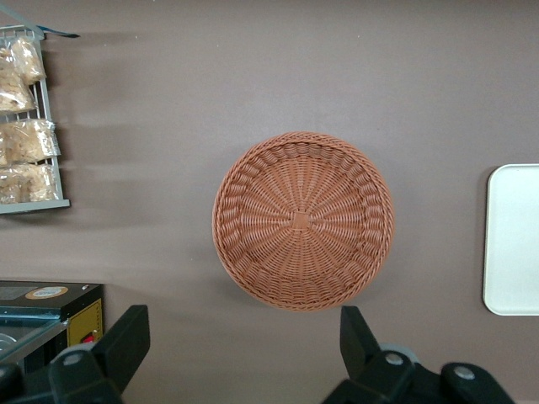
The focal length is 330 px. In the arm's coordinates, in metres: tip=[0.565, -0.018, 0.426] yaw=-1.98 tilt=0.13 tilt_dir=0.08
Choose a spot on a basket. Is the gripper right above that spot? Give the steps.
Basket: pixel (301, 223)
Where the gripper would land: (277, 223)
Offset right in the picture ≈ 0.042 m
Offset up in the picture ≈ -0.001 m
Picture right, in the arm's axes = (cos(yaw), sin(yaw)) = (cos(-1.98), sin(-1.98)) = (-0.398, -0.917)
Picture up, in the arm's axes = (-sin(yaw), cos(yaw)) = (0.917, -0.398)
Move = offset right * picture right + offset up * picture up = 0.042 * (-0.398, -0.917) + (-0.001) * (0.917, -0.398) = (-0.018, -0.038) m
New position = tip + move = (0.565, -0.018) + (-0.018, -0.038) = (0.547, -0.056) m
Distance to move = sqrt((-0.018)^2 + (-0.038)^2) = 0.042 m
Lined up (within 0.02 m)? 0.042 >= 0.02, so no
